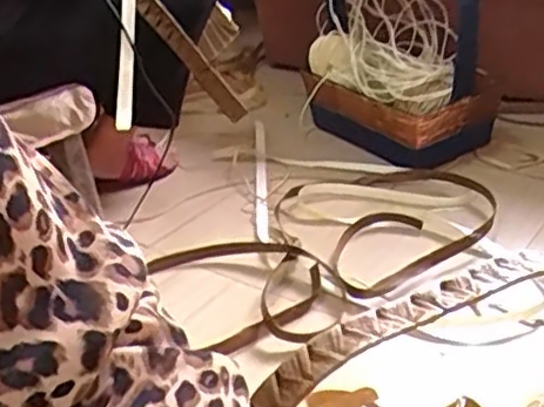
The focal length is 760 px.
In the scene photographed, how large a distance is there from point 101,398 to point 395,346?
37.13 inches

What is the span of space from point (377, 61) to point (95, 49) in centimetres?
63.5

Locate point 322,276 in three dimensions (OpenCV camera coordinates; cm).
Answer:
(8.5, 12.2, 127.6)

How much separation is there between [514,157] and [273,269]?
0.663 m

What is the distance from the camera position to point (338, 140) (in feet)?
5.811

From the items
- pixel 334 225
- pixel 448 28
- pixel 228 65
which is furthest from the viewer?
pixel 228 65

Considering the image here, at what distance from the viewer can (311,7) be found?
1.802m

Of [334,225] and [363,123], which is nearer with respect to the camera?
[334,225]

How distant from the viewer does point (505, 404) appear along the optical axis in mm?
1075

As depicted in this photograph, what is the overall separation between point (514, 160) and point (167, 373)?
1515 mm

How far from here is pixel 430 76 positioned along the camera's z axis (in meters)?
1.580

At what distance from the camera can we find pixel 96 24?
4.105 ft

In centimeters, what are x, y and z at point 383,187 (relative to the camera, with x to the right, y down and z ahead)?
(22.7, -3.3, 153.2)

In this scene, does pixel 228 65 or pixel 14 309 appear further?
pixel 228 65

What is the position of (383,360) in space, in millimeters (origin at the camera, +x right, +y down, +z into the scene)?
(171, 241, 1161)

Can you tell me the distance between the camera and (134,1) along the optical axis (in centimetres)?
127.2

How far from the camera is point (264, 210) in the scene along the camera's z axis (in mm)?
1524

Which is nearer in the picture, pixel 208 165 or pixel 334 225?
pixel 334 225

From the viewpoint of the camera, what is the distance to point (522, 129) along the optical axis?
1866 millimetres

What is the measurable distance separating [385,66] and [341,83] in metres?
0.135

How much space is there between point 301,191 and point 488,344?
1.817ft

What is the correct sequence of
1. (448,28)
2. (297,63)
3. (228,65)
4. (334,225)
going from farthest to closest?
1. (228,65)
2. (297,63)
3. (448,28)
4. (334,225)

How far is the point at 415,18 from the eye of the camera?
1.813m
